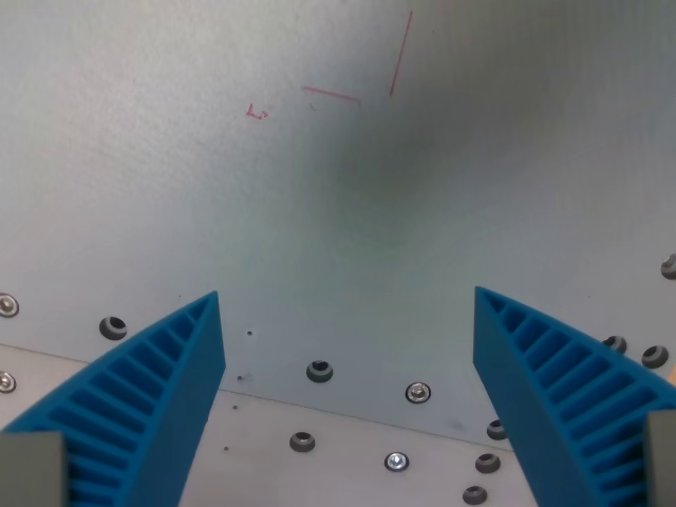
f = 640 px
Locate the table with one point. [158, 190]
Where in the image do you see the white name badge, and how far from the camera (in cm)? No white name badge in view, so I can't say.
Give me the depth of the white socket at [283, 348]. I can't tell, because I don't see any white socket.
